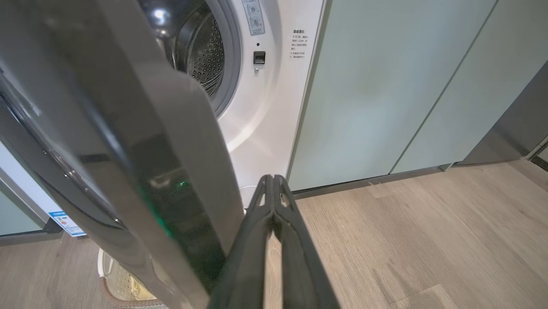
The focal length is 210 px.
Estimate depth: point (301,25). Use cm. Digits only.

33.9

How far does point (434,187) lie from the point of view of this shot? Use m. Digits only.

0.879

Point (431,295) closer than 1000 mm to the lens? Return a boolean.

True

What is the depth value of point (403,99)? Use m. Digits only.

0.536

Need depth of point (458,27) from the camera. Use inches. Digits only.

17.2

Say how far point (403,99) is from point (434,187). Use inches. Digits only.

22.6

